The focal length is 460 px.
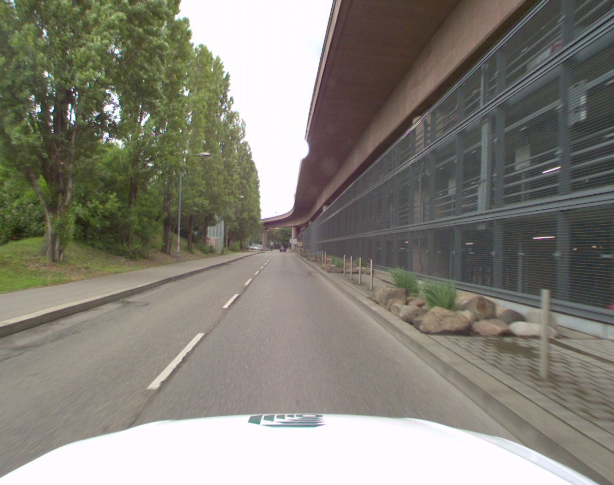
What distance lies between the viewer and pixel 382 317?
8.70m

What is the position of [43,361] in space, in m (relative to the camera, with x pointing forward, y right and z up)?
(5.91, -3.54, -1.56)

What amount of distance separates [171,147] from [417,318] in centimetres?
2443

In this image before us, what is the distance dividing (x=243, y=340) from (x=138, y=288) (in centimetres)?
825

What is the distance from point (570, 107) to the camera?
8.07 m

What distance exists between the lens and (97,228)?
28.3 metres

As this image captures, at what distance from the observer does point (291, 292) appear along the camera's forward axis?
14.6 metres

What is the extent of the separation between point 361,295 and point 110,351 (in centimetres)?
713

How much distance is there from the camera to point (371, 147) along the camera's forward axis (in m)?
31.0

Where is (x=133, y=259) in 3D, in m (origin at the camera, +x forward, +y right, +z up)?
(28.68, -11.20, -1.08)

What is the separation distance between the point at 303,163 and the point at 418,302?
42.8 meters

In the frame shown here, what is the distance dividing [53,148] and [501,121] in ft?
55.0

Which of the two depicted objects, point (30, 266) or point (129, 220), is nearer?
point (30, 266)

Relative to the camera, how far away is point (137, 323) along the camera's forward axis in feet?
28.8

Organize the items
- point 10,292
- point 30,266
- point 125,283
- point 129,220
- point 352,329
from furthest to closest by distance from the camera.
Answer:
point 129,220 > point 30,266 > point 125,283 > point 10,292 > point 352,329

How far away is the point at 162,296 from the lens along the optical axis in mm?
13421

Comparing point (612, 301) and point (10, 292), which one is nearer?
point (612, 301)

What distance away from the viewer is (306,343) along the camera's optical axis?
7125 mm

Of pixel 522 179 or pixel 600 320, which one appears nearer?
pixel 600 320

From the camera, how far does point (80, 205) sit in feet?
80.9

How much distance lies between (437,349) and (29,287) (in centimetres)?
1280

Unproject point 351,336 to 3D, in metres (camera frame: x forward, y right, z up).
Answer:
(7.71, 0.72, -1.55)

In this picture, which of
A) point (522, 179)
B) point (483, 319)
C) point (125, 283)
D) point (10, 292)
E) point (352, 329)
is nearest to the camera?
point (483, 319)
